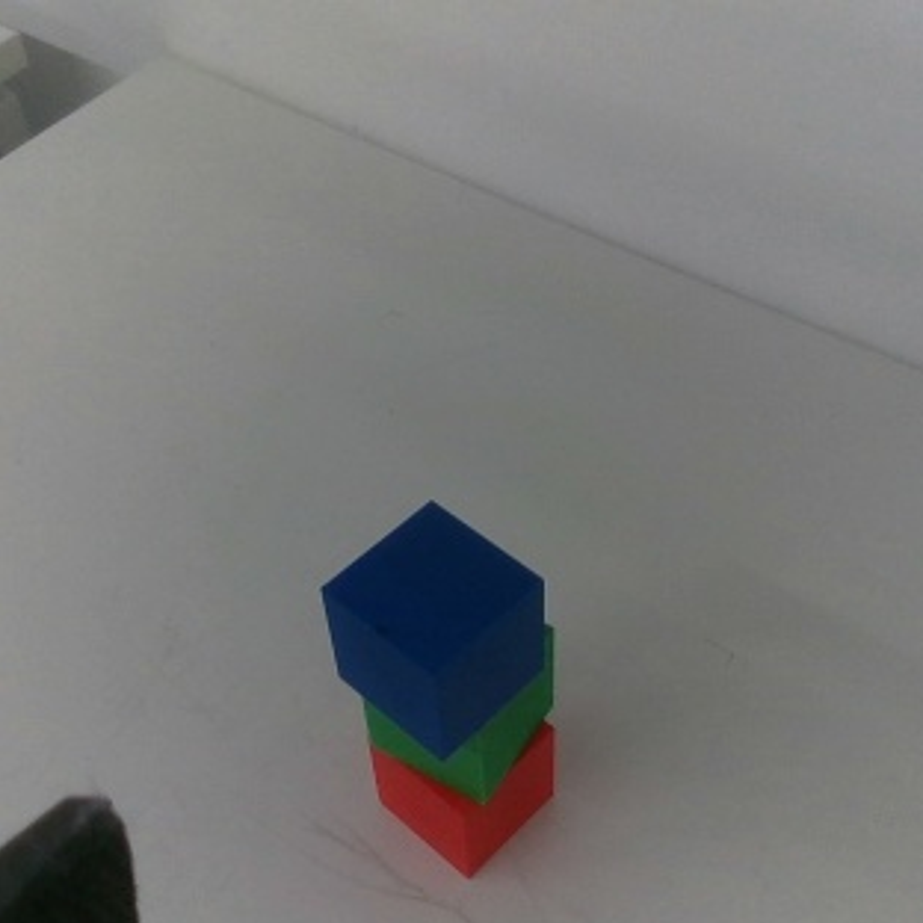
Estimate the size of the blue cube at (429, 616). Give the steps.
Actual size ≈ 6.7 cm
Opposite edges: (368, 555), (510, 697)
Apparent size = √((510 - 368)² + (697 - 555)²) = 201 px
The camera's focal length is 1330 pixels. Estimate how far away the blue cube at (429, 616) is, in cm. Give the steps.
Depth = focal length × actual size / apparent size = 1330 × 6.7 / 201 = 44.3 cm
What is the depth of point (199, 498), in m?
0.637
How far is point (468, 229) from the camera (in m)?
0.768
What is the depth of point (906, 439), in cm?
65.4
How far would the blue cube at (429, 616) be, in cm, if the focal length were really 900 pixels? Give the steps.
Depth = focal length × actual size / apparent size = 900 × 6.7 / 201 = 30.0 cm
